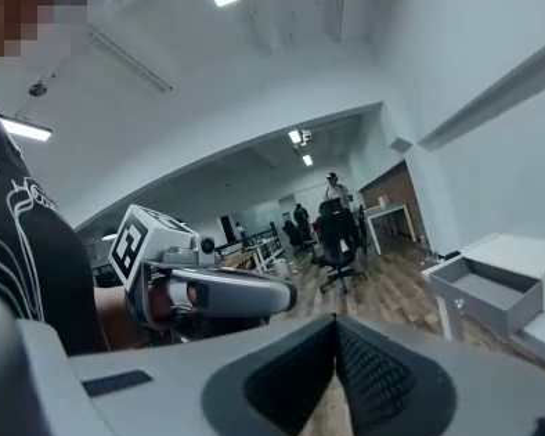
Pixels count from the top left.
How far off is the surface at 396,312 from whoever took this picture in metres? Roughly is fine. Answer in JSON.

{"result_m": 1.5}

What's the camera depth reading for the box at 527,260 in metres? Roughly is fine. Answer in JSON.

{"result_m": 0.2}

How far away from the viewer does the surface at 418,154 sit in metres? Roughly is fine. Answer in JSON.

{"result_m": 1.8}

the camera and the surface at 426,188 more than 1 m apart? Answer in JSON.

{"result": true}

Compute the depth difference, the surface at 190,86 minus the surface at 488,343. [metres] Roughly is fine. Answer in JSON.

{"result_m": 2.0}

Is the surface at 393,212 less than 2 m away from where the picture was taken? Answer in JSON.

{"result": false}

